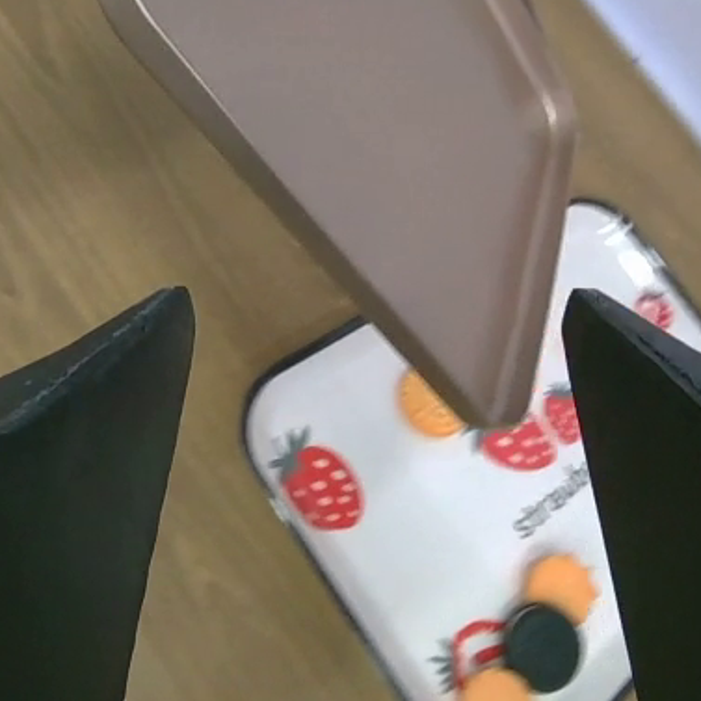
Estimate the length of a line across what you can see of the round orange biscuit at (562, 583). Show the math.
Real size ≈ 3.2 cm
Edges: (552, 605), (575, 558)
Size in pixels = sqrt((575 - 552)^2 + (605 - 558)^2) = 52 px
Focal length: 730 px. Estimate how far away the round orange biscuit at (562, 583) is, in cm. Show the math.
Distance from the camera = focal length * real size / size in pixels = 730 * 3.2 / 52 = 44.9 cm
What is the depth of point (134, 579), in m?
0.117
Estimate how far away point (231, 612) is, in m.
0.373
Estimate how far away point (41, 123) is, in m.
0.498
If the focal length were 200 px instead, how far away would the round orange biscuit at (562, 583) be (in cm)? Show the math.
Distance from the camera = focal length * real size / size in pixels = 200 * 3.2 / 52 = 12.3 cm
